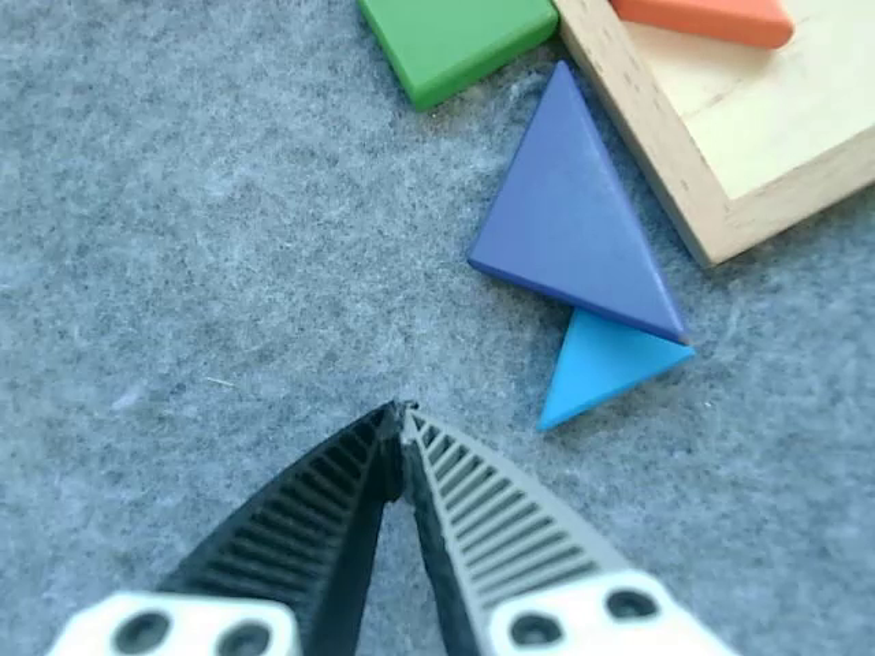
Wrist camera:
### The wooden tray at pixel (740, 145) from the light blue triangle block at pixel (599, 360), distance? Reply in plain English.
From the wooden tray at pixel (740, 145) to the light blue triangle block at pixel (599, 360) it is 0.05 metres.

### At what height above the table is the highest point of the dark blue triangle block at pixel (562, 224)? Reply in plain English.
The top of the dark blue triangle block at pixel (562, 224) is 0.02 metres above the table.

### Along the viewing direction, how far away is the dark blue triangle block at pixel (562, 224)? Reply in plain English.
Along the camera's viewing axis, the dark blue triangle block at pixel (562, 224) is 0.12 metres out.

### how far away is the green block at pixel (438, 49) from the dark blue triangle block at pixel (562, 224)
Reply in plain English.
The real-world distance between the dark blue triangle block at pixel (562, 224) and the green block at pixel (438, 49) is approximately 0.05 metres.

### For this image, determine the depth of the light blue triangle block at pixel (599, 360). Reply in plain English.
Judging by eye, the light blue triangle block at pixel (599, 360) is 0.12 metres from the camera.

